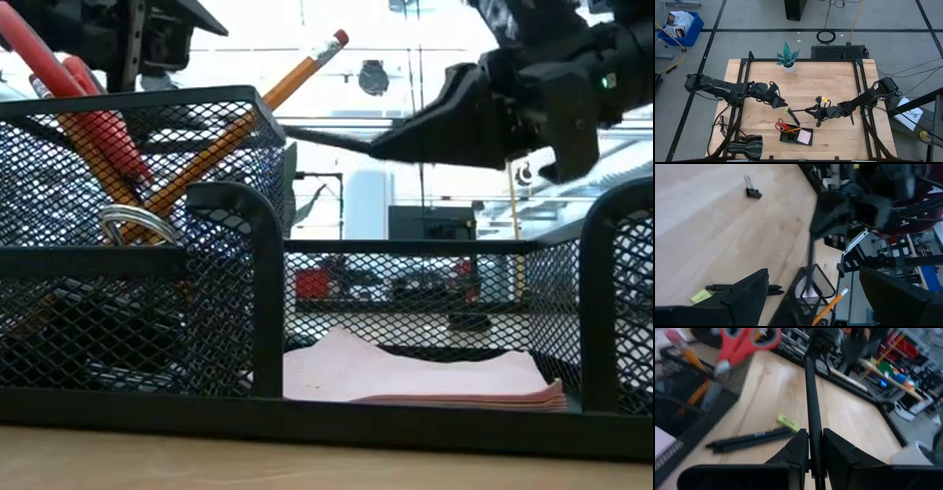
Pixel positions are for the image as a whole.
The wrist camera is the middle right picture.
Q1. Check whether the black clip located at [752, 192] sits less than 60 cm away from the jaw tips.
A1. Yes.

